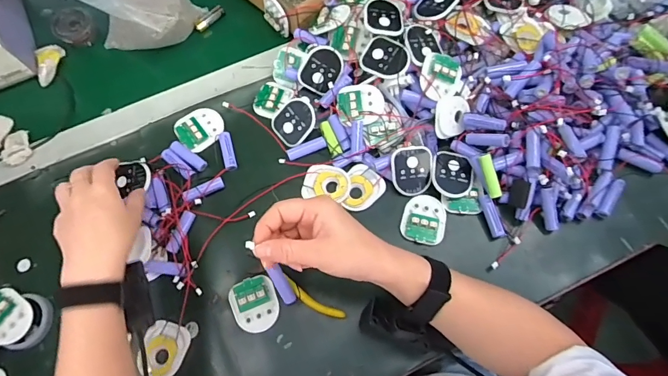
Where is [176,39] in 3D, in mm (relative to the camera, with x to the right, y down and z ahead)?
(-213, -202, 556)

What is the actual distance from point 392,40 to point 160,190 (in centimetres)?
33.5

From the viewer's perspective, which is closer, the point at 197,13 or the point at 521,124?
the point at 521,124

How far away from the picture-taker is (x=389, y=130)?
1.657 feet

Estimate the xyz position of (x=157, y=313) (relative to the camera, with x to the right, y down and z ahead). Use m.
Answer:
(-0.196, 0.140, 0.456)

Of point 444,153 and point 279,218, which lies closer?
point 279,218

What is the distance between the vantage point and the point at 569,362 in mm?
358

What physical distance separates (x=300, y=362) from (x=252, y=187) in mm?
209

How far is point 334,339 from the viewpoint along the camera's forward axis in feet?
1.45

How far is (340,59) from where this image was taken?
1.694 ft

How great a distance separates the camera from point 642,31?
19.50 inches

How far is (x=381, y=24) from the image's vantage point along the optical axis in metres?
0.51

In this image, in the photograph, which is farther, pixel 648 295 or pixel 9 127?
pixel 648 295

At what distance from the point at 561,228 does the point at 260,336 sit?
0.35 m

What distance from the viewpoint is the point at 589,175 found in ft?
1.54

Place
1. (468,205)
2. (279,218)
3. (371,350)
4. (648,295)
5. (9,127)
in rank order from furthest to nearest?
(648,295) > (9,127) > (468,205) > (371,350) > (279,218)

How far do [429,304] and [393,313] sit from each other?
4.0 cm

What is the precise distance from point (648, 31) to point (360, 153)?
1.217 ft

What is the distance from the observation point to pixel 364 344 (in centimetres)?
43.8

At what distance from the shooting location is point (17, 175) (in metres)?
0.51

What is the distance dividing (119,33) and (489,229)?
0.54 meters

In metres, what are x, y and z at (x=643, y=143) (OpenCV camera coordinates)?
(0.361, -0.052, 0.480)

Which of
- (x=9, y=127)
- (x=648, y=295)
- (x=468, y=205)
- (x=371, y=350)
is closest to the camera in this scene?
(x=371, y=350)
